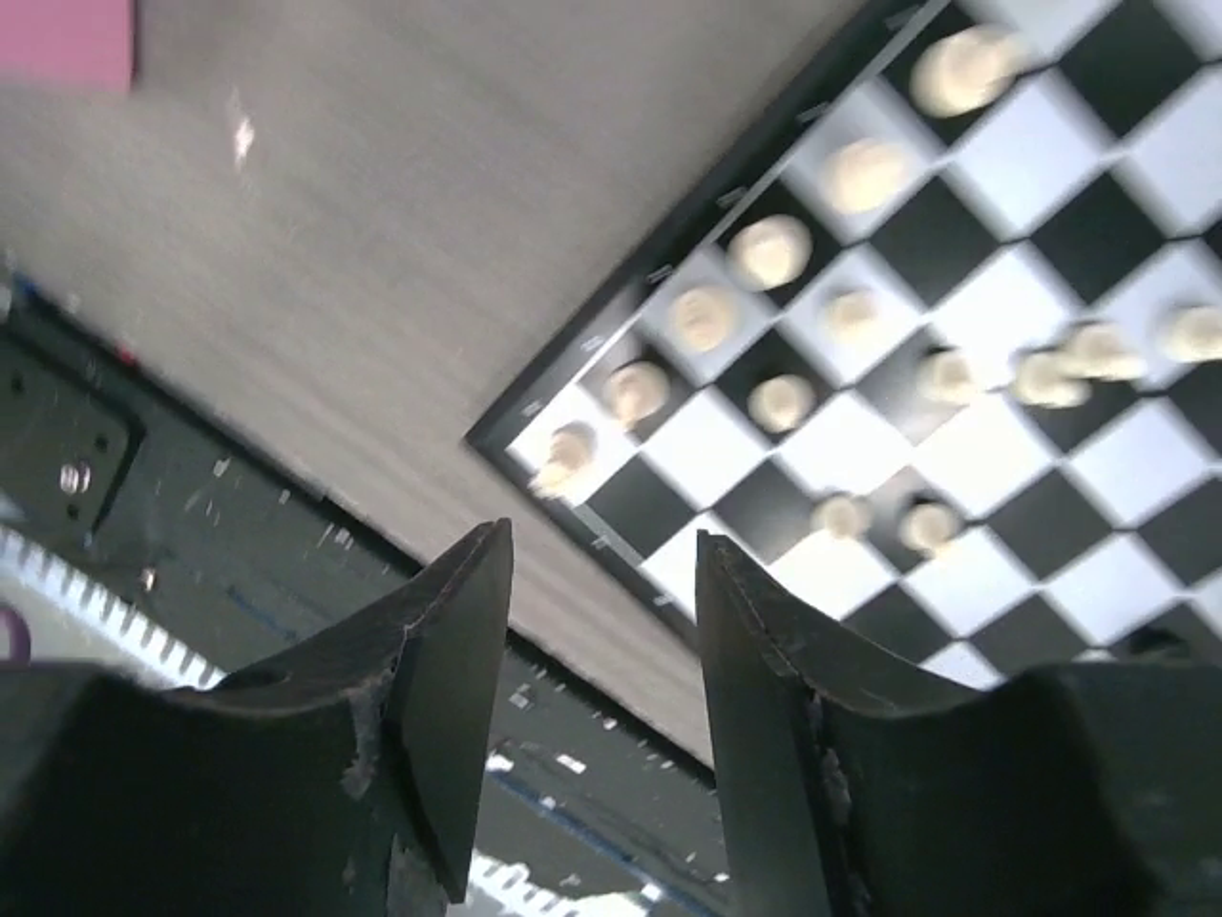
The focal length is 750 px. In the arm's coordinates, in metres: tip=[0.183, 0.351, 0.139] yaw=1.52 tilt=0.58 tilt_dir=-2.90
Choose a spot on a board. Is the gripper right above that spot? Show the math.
Board: at (1045, 209)
Where the gripper would land: (666, 411)
Gap right in the picture ≈ 0.107 m
Gap up in the picture ≈ 0.066 m
Picture right, in the arm's axes = (cos(yaw), sin(yaw)) = (cos(1.52), sin(1.52)) = (0.051, 0.999)
Picture up, in the arm's axes = (-sin(yaw), cos(yaw)) = (-0.999, 0.051)
Move = gap right · picture right + gap up · picture up = 0.107 · (0.051, 0.999) + 0.066 · (-0.999, 0.051) = (-0.060, 0.110) m
Target = tip + move = (0.183, 0.351) + (-0.060, 0.110) = (0.123, 0.461) m
Length of the move = √((-0.060)² + 0.110²) = 0.125 m
Lined up (within 0.02 m)? 0.125 ≥ 0.02, so no
